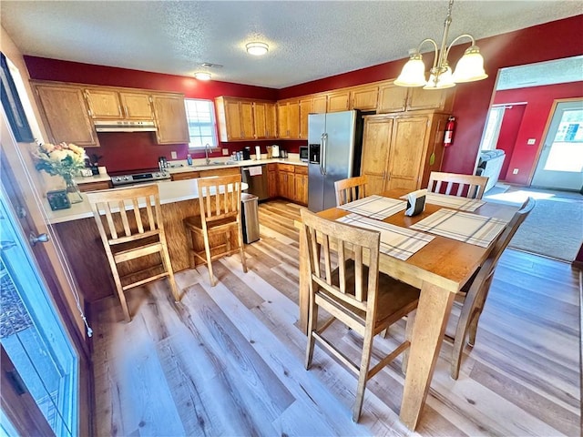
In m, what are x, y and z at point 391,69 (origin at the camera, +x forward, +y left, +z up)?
(3.49, -1.52, 2.26)

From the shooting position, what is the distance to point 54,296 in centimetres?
125

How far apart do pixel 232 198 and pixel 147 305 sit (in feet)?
4.09

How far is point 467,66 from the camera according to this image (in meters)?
1.37

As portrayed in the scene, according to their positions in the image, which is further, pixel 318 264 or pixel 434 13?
pixel 434 13

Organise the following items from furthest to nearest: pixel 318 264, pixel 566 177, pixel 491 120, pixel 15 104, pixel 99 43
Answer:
1. pixel 491 120
2. pixel 566 177
3. pixel 99 43
4. pixel 15 104
5. pixel 318 264

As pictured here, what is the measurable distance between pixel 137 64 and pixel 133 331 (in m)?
3.79

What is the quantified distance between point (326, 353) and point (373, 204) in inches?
47.0

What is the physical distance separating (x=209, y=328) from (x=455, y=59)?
4.11 m

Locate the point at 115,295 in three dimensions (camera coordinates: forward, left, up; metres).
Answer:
(2.21, 1.69, -0.74)

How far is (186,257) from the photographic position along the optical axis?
2.62 meters

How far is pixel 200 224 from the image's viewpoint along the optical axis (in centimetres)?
233

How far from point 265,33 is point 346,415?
11.0 feet

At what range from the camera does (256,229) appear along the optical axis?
325cm

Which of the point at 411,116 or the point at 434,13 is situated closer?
the point at 434,13

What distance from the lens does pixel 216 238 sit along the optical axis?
108 inches

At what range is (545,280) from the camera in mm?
2328

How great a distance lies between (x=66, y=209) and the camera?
191 centimetres

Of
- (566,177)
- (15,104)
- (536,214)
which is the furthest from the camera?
(566,177)

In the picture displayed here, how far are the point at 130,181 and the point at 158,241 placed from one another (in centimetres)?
206

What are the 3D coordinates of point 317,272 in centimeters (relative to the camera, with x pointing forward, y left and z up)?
(128, -14, -30)

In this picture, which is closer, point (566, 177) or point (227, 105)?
point (227, 105)

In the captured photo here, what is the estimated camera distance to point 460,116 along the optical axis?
304 cm
